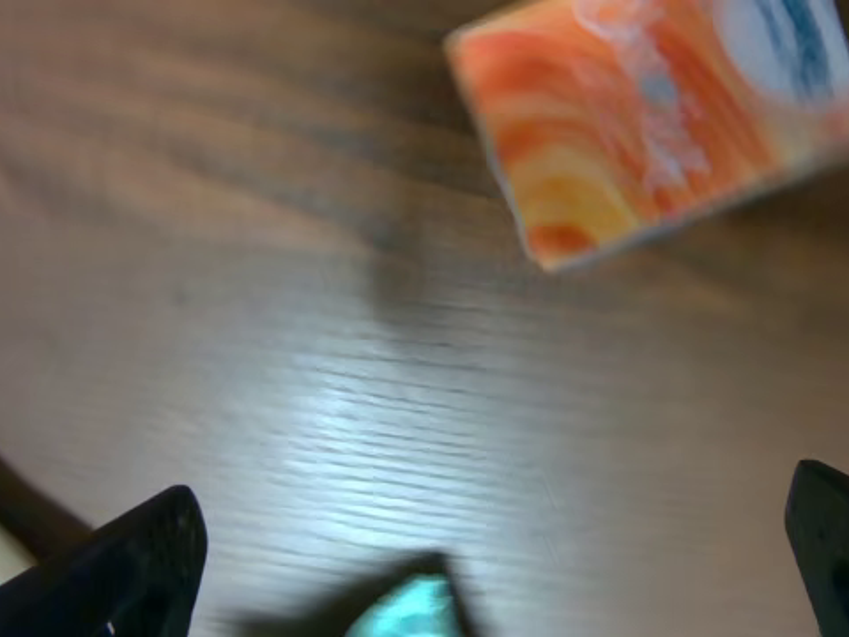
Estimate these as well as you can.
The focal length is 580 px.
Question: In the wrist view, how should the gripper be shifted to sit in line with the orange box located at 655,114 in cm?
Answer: 3.4 to the right / 6.0 up

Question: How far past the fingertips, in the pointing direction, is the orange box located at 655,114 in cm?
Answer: 4.6

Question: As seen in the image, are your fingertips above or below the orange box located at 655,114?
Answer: below

